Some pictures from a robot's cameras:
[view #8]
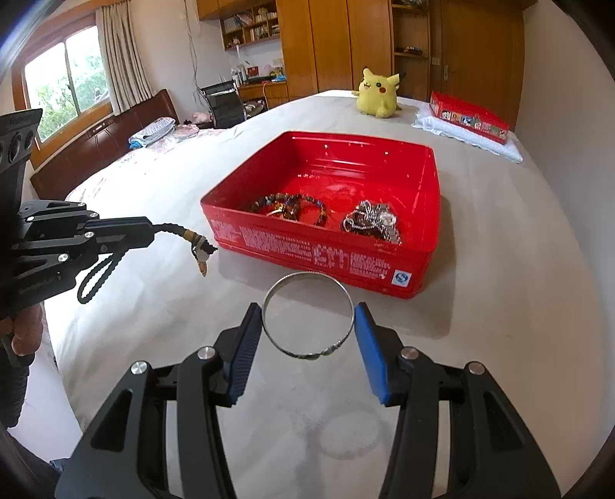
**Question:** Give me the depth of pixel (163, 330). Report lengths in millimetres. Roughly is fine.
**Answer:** 206 millimeters

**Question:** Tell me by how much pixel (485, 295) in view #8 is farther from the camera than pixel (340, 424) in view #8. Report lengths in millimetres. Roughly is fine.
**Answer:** 57 millimeters

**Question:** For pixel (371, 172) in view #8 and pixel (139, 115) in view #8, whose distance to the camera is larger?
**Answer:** Pixel (139, 115) in view #8

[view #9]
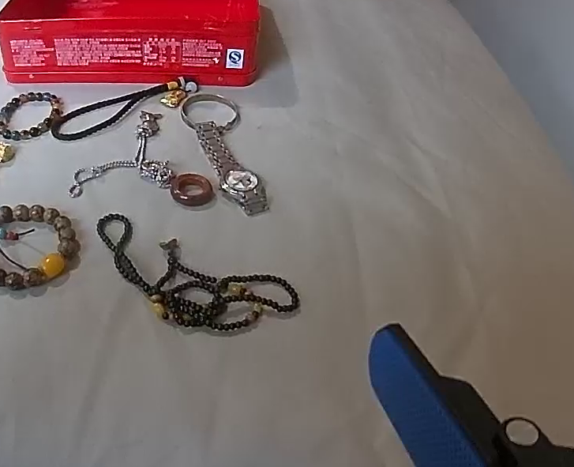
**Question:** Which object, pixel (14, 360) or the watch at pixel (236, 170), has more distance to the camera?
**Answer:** The watch at pixel (236, 170)

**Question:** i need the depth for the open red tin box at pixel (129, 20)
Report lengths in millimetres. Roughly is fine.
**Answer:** 374 millimeters

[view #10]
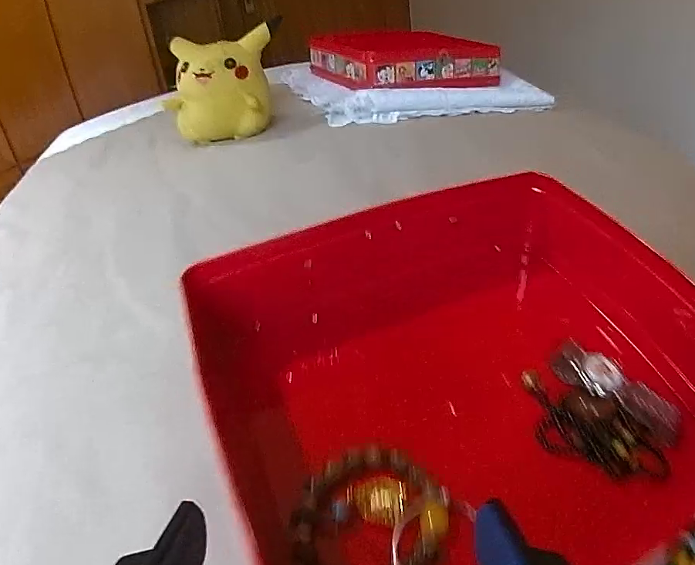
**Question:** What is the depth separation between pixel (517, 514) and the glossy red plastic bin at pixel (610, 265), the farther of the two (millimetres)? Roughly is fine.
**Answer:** 79 millimeters

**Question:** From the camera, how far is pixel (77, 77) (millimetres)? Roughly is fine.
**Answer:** 1634 millimeters

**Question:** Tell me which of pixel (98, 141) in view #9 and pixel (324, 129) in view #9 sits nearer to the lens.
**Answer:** Pixel (98, 141) in view #9

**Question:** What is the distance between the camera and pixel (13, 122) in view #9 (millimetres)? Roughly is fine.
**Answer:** 358 millimeters

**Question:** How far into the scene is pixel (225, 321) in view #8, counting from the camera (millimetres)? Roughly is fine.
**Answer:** 212 millimeters

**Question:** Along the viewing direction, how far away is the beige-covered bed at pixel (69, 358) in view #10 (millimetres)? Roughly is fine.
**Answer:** 302 millimeters

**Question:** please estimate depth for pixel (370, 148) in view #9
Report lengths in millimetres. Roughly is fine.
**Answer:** 408 millimeters

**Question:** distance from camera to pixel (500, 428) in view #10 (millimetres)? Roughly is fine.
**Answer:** 229 millimeters

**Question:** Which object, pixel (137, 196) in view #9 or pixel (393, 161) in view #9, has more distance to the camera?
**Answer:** Pixel (393, 161) in view #9

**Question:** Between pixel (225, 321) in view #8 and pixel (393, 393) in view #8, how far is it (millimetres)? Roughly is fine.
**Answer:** 187 millimeters

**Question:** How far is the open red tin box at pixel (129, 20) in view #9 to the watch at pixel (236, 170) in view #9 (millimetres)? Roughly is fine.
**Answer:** 166 millimeters

